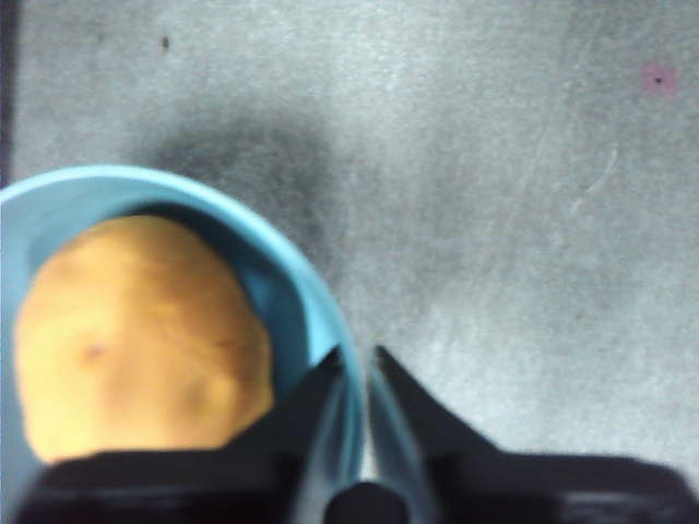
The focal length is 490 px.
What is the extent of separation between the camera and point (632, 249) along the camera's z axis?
154 mm

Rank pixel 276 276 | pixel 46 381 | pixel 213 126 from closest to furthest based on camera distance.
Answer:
pixel 46 381
pixel 276 276
pixel 213 126

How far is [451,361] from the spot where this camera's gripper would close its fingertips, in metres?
0.044

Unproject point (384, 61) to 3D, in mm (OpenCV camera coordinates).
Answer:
(9, -65, 160)

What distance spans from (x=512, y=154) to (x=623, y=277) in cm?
5.2

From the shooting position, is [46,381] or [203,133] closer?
[46,381]

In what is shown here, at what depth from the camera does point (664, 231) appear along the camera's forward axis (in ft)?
0.502

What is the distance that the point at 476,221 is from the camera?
16.0cm

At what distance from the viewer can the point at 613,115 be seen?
0.500 ft

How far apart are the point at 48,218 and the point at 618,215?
166mm

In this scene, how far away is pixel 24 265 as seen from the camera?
140 millimetres

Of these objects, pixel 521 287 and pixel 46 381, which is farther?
pixel 521 287

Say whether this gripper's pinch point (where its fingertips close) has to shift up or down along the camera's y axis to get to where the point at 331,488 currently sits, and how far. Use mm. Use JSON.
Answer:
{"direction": "down", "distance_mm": 20}

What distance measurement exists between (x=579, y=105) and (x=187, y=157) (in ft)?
0.424

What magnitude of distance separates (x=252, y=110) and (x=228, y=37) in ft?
0.084

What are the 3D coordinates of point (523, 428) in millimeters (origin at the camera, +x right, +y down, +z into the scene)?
(54, 55, 162)

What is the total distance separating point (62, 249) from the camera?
0.411 ft

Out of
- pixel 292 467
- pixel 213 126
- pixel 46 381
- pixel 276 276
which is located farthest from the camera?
pixel 213 126

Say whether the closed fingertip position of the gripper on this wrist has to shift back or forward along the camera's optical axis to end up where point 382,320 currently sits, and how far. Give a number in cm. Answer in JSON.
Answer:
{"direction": "forward", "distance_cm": 3.2}

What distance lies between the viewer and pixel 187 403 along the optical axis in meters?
0.120

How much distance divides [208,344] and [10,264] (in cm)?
6.4

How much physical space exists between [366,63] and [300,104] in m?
0.025

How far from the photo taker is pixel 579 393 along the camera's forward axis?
159 mm

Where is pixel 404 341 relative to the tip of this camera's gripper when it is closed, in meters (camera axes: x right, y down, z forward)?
(0.016, 0.001, 0.032)

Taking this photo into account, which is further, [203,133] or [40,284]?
[203,133]

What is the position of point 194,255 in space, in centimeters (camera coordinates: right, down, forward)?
(-4.5, -0.1, 13.6)

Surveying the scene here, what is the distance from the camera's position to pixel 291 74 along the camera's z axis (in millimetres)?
164
